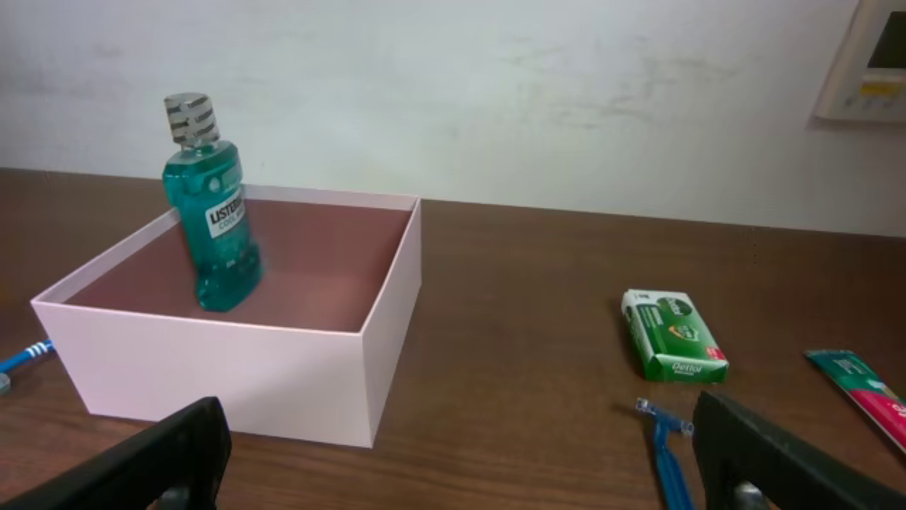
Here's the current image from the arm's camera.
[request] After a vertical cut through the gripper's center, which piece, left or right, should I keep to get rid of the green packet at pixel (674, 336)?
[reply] left
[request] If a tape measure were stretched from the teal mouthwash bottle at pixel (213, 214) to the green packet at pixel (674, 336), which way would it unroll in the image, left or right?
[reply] right
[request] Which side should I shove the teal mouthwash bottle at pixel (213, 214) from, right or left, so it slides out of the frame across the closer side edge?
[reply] right
